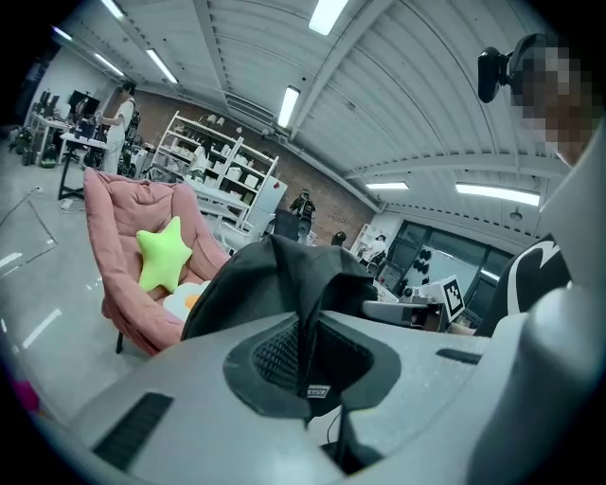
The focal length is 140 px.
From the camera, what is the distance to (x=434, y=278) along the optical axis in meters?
2.807

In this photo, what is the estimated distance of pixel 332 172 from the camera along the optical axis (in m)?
3.911

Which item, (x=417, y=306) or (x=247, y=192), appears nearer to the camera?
(x=417, y=306)

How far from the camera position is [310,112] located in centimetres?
230.0

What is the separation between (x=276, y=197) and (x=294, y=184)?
2.698 ft

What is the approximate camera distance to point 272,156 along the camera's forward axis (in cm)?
329.0

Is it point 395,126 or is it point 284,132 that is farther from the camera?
point 284,132

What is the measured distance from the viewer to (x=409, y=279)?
11.018 ft

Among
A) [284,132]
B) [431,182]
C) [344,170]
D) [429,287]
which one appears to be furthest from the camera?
[344,170]

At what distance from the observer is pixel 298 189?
4066mm

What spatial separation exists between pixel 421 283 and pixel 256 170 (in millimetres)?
5240

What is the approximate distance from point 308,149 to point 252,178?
187.2cm

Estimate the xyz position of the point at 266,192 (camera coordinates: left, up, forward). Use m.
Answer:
(0.964, 1.235, 3.445)

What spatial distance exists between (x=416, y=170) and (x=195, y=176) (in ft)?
11.465

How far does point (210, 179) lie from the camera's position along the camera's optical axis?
299.6 centimetres

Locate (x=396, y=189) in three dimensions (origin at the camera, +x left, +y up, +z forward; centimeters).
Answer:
(-254.3, 143.5, 345.2)

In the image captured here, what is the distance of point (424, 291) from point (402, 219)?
16.452ft

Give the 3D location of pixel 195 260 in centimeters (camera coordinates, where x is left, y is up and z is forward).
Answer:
(63.1, -10.7, 70.6)

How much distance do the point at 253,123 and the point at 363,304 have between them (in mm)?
4598

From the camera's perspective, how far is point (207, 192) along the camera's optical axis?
1380mm

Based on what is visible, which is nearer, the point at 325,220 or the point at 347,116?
the point at 347,116

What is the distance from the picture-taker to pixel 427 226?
3.464 m

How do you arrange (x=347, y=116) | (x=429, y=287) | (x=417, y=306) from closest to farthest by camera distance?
(x=417, y=306) → (x=429, y=287) → (x=347, y=116)
